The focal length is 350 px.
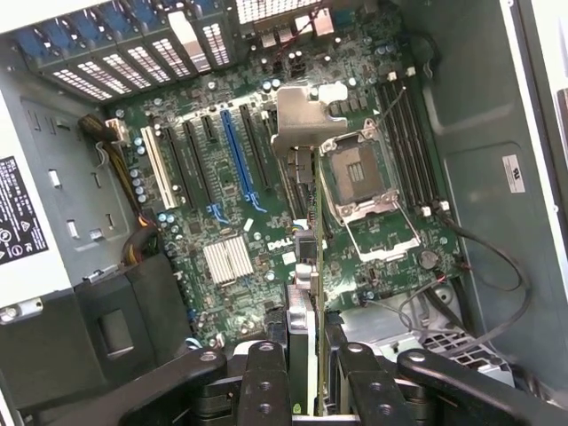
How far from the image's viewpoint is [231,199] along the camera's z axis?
1.221ft

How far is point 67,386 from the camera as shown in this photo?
236 millimetres

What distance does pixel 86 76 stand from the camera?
11.37 inches

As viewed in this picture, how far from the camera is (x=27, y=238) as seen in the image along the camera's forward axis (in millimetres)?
227

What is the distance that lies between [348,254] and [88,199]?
0.842ft

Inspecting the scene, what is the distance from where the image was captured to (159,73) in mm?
326

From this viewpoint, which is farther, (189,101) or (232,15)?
(189,101)

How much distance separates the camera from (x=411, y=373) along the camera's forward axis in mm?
98

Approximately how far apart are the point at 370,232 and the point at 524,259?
142 millimetres

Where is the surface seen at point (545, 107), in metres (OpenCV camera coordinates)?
(0.173, -0.072, 0.227)

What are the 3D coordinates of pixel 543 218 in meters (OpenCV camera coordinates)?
(0.185, 0.001, 0.246)

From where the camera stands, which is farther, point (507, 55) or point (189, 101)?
point (189, 101)

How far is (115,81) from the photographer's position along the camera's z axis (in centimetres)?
31.5

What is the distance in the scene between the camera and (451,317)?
0.404 metres

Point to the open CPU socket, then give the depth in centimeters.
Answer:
(365, 169), 37.3 centimeters

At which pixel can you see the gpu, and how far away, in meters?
(303, 342), 0.131 meters

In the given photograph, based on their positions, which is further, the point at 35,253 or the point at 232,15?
the point at 232,15

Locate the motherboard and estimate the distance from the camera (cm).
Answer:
(231, 221), 37.4 cm

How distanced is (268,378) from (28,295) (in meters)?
0.216

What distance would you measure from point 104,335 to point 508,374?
34.5cm
